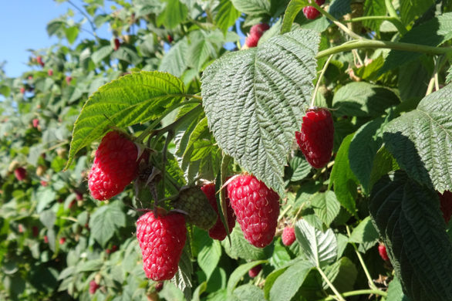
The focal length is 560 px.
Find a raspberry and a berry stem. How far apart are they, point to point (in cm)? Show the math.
Raspberry: at (254, 208), depth ≈ 22.1 cm
Berry stem: at (319, 81), depth ≈ 24.2 cm
Difference across the image ≈ 6.1 cm
Depth difference = 24.2 - 22.1 = 2.1 cm
Distance = sqrt(difference across the image^2 + depth difference^2) = sqrt(6.1^2 + 2.1^2) = 6.5 cm
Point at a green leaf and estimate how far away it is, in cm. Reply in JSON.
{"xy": [261, 101], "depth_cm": 17.2}
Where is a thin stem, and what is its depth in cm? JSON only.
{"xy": [390, 46], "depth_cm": 22.2}
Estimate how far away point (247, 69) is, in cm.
18.0
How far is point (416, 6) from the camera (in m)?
0.338
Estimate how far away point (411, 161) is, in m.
0.174
